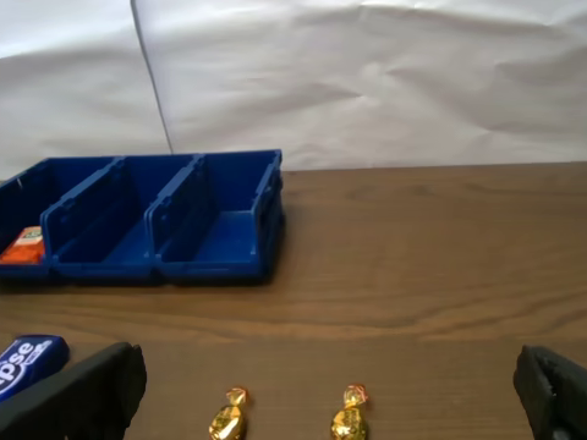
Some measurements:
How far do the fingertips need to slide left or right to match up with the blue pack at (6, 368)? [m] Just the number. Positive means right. -0.24
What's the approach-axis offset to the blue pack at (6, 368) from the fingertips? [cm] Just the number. 12
